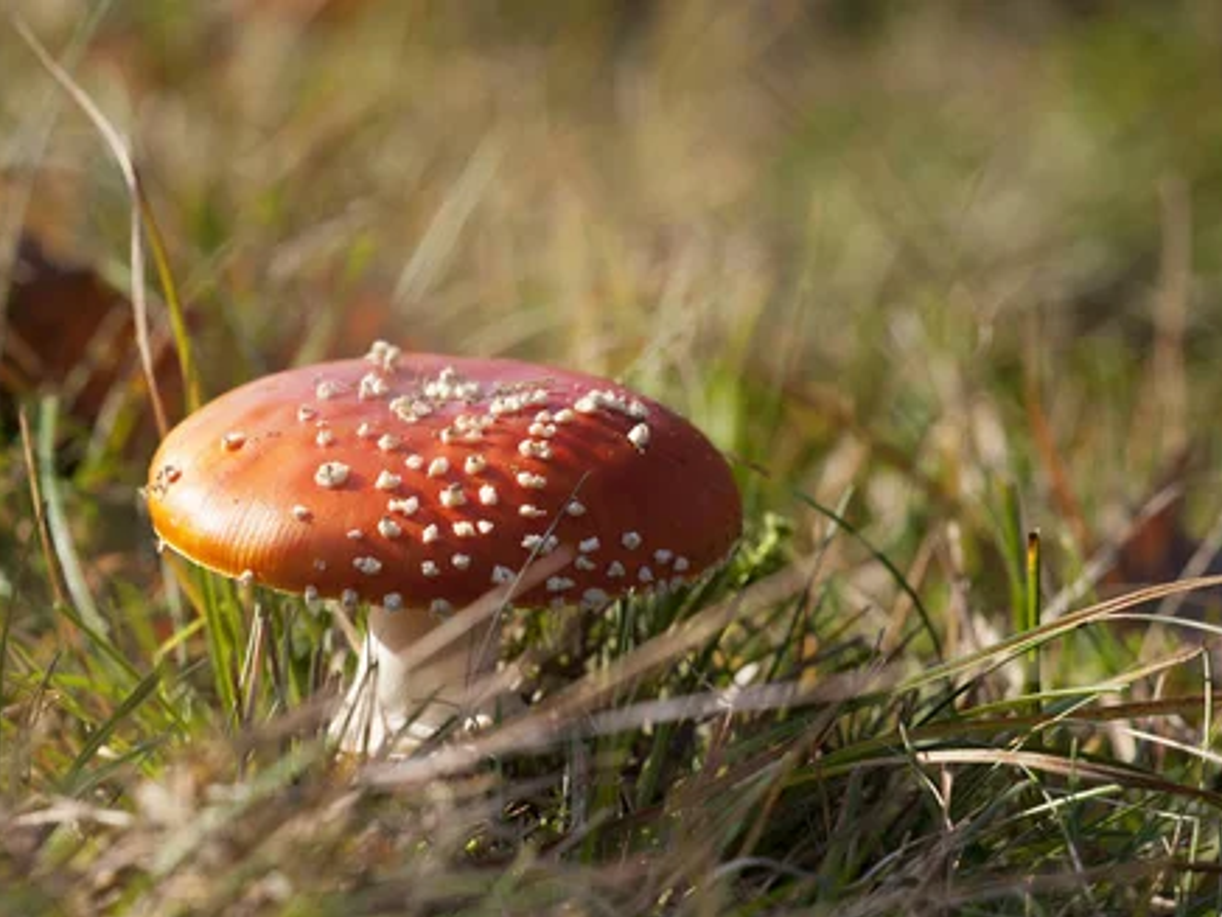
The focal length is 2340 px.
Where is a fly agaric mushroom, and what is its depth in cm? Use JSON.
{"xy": [438, 506], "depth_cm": 43.7}
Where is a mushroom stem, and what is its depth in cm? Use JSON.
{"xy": [419, 680], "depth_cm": 50.4}
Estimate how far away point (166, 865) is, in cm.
39.5
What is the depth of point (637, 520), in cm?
44.8
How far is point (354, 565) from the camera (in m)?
0.43
